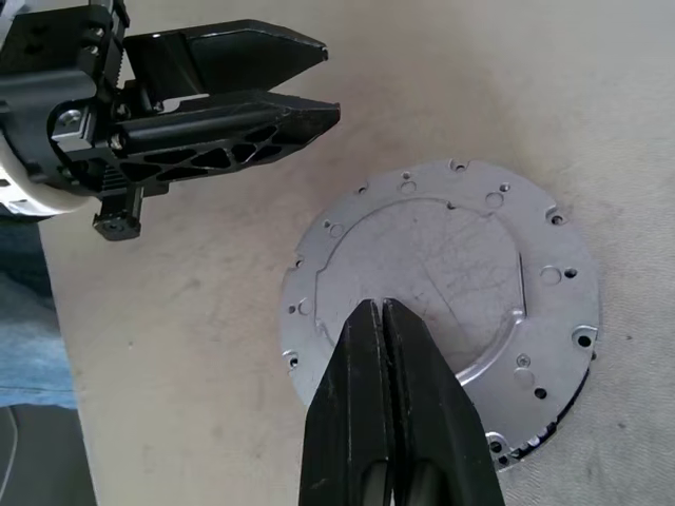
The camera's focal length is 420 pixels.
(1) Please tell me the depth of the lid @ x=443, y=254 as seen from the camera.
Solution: 0.106 meters
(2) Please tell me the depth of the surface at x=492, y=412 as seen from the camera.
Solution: 0.088 meters
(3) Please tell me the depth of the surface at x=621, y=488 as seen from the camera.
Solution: 0.110 meters
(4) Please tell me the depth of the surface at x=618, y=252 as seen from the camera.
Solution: 0.131 meters
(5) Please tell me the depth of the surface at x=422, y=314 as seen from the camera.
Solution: 0.101 meters
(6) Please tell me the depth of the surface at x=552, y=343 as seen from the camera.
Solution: 0.091 meters
